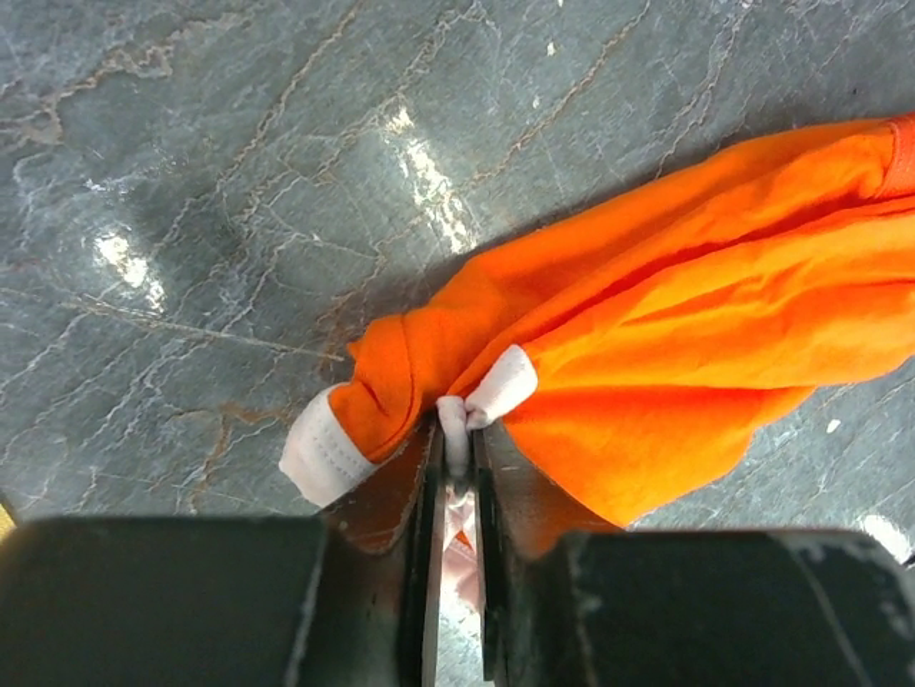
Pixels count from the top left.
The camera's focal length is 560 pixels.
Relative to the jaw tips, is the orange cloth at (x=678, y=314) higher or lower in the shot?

In the shot, the orange cloth at (x=678, y=314) appears higher than the jaw tips.

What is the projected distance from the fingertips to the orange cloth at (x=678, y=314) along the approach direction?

21mm along the approach axis.

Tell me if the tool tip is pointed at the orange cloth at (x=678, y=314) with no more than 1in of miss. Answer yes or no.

No.

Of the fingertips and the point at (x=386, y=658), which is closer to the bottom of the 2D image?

The point at (x=386, y=658) is nearer the bottom of the 2D image than the fingertips.

